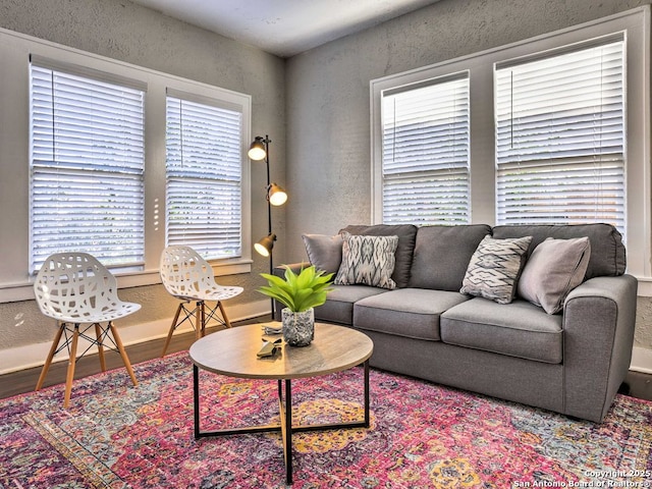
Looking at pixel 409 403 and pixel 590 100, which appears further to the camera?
pixel 590 100

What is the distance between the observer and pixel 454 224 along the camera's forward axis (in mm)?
3613

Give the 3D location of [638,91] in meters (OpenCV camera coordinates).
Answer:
(2.02, -0.99, 2.77)

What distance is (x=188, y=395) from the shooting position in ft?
8.16

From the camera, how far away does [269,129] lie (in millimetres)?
4754

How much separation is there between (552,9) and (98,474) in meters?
3.91

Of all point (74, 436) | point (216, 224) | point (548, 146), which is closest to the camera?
point (74, 436)

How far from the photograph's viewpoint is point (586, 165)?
2.98 metres

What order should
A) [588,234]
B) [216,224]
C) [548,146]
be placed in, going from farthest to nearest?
[216,224] → [548,146] → [588,234]

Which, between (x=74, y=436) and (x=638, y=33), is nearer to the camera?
(x=74, y=436)

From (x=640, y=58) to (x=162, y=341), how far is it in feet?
13.3

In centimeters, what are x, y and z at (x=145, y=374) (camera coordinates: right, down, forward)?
(-120, 86, 284)

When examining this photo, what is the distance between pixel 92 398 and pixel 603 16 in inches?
159

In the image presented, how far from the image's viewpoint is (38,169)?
120 inches

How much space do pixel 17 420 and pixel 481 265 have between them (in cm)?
276

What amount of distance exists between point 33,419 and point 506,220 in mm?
3310

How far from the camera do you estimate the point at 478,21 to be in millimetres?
3455

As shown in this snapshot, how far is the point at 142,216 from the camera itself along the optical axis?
3656 mm

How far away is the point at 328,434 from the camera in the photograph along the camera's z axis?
6.59 ft

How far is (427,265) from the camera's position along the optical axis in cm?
325

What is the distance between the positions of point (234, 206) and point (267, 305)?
1.15 metres

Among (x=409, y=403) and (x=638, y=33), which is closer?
(x=409, y=403)

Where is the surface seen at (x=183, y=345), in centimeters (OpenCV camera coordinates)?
(-116, 83, 351)
